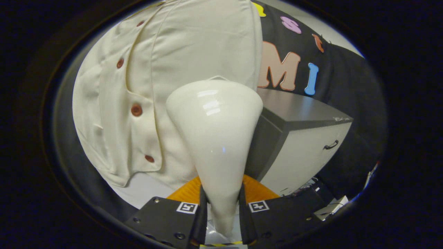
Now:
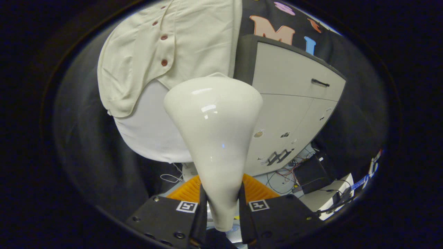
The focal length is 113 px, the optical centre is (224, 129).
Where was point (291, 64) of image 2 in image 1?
[309, 142]
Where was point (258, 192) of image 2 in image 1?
on the gripper
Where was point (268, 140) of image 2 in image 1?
hidden
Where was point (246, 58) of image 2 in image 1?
[264, 151]
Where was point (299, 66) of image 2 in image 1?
[316, 138]
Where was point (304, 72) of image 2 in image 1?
[318, 141]
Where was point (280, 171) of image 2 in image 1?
hidden
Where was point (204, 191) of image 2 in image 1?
on the gripper
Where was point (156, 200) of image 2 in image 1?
on the gripper
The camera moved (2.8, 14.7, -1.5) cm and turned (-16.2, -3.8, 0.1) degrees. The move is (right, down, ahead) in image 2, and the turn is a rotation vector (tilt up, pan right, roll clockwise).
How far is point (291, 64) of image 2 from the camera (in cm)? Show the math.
In image 1: (309, 142)
Lens distortion: too large to triangulate
Depth ≈ 18.2 cm
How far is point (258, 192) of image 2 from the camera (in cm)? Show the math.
In image 1: it moves with the camera, so can't triangulate
Depth ≈ 8.8 cm
